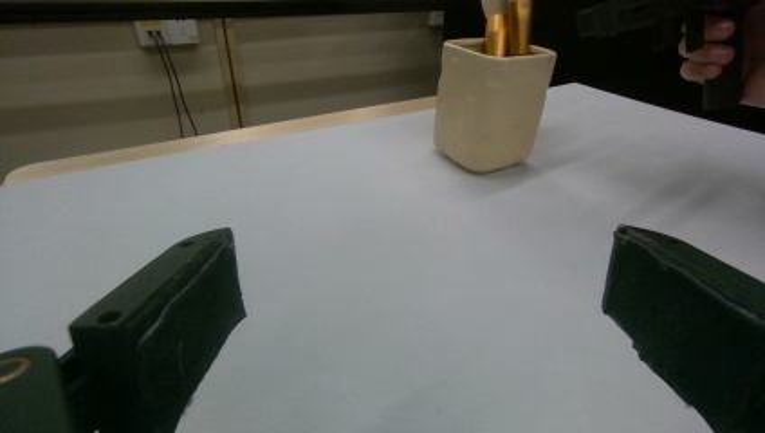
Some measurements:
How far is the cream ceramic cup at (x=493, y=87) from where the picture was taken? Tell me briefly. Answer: The cream ceramic cup at (x=493, y=87) lies at roughly 12.9 inches from the camera.
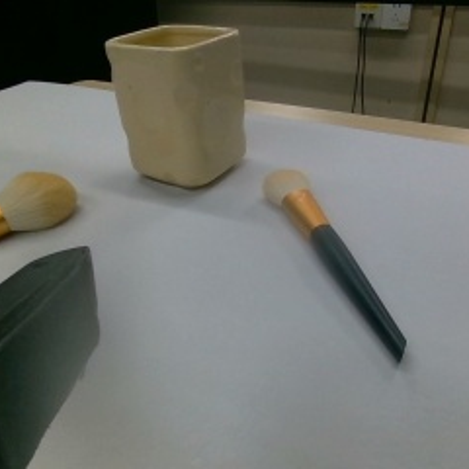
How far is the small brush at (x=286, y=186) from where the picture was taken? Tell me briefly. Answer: The small brush at (x=286, y=186) lies at roughly 12.1 inches from the camera.
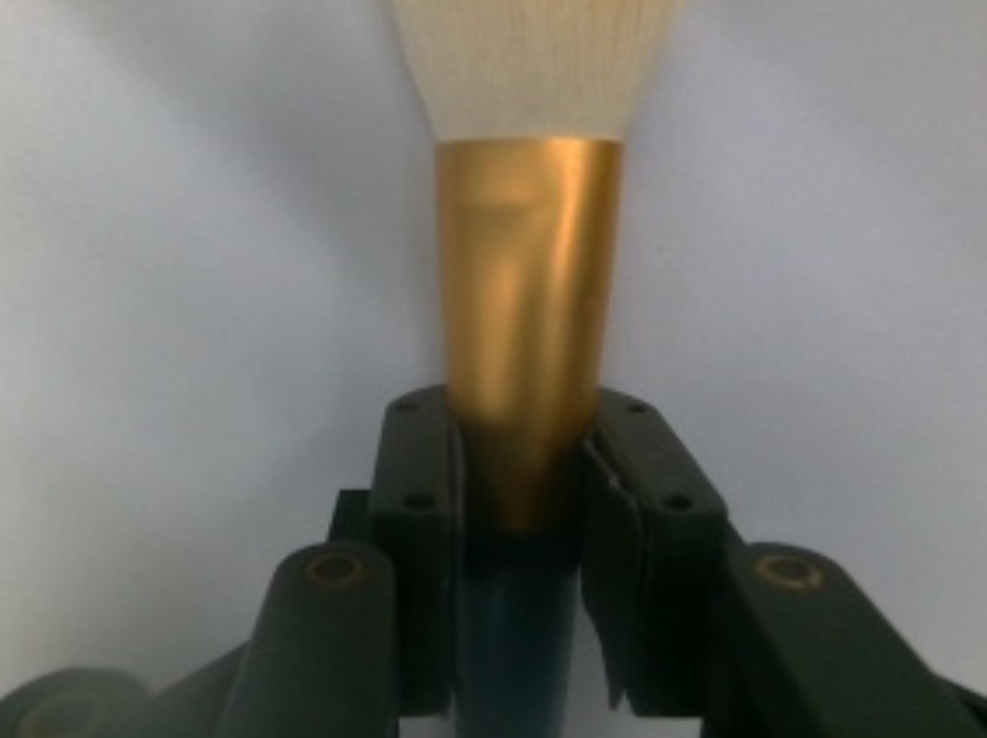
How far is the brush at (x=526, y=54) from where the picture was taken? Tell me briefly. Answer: The brush at (x=526, y=54) lies at roughly 2.6 inches from the camera.
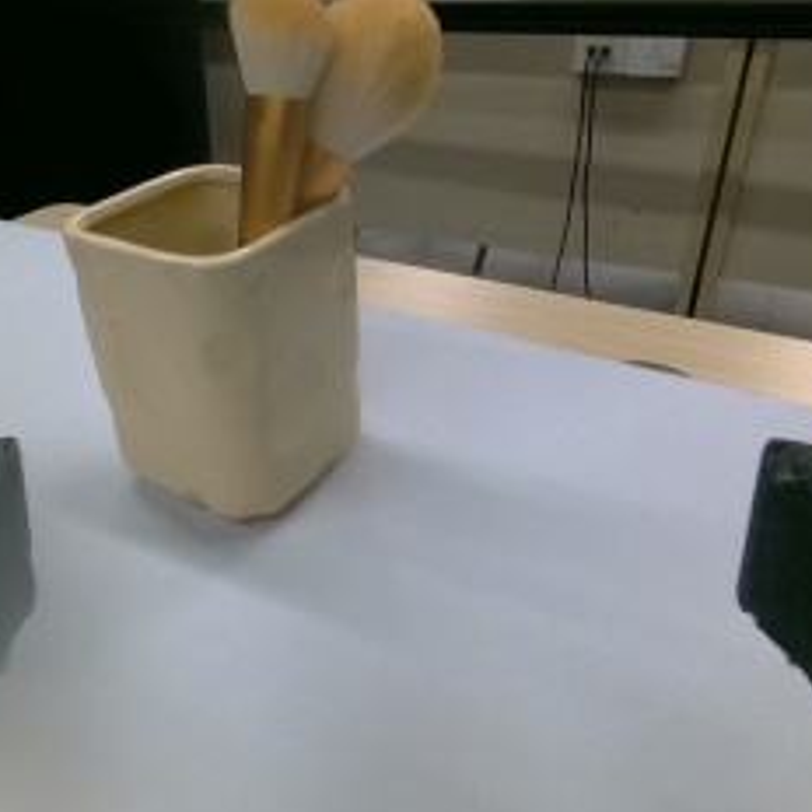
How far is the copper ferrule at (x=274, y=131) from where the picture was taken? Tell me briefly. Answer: The copper ferrule at (x=274, y=131) lies at roughly 9.2 inches from the camera.
